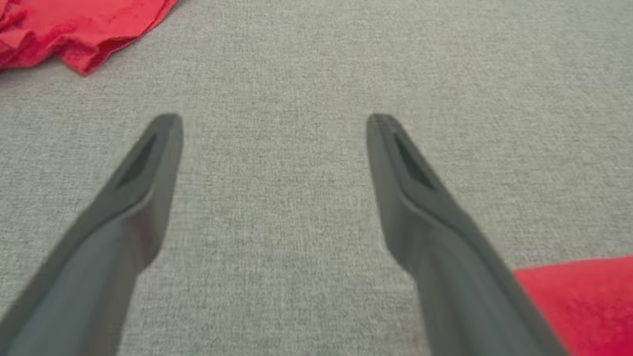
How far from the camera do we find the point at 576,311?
0.18 m

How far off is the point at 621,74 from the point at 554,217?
132 mm

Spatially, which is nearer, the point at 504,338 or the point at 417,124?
the point at 504,338

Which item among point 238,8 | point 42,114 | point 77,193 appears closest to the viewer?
point 77,193

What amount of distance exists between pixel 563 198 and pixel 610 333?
6.7 centimetres

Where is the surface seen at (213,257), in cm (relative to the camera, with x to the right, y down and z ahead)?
(-4.2, 3.2, 19.0)

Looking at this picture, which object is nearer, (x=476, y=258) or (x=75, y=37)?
(x=476, y=258)

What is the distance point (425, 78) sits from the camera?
0.27 metres

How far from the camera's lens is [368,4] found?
0.33m

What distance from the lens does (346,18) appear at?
310 mm

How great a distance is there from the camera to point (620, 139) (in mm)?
252

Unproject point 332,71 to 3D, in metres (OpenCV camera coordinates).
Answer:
(0.010, -0.062, 0.268)

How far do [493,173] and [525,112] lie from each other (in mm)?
52

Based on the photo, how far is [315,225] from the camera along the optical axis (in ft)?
0.67

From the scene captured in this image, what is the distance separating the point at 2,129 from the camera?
219 mm

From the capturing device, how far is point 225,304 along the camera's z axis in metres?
0.18

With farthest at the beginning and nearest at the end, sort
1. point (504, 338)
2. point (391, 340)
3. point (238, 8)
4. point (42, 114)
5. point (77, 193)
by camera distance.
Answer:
point (238, 8)
point (42, 114)
point (77, 193)
point (391, 340)
point (504, 338)

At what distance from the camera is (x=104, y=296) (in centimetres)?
6.8

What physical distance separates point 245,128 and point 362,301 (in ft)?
0.33

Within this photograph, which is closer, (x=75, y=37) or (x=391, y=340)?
(x=391, y=340)

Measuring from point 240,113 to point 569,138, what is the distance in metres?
0.17

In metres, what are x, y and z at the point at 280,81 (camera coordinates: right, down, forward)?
(-0.020, -0.055, 0.258)

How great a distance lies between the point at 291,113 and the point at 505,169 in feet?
0.35
